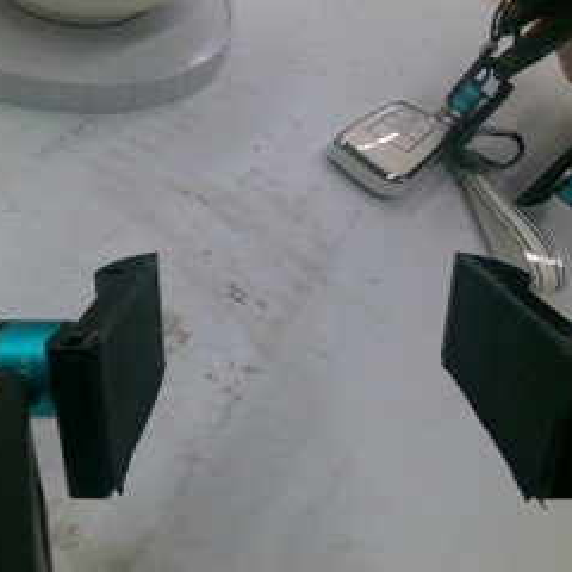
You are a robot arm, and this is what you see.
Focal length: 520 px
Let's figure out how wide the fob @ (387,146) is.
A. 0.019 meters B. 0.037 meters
B
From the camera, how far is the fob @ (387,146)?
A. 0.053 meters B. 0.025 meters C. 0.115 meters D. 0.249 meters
D
